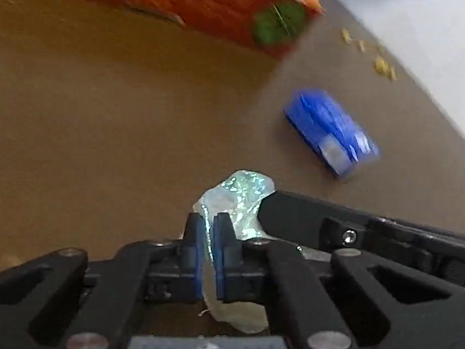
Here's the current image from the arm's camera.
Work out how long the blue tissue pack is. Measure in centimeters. 7.6 cm
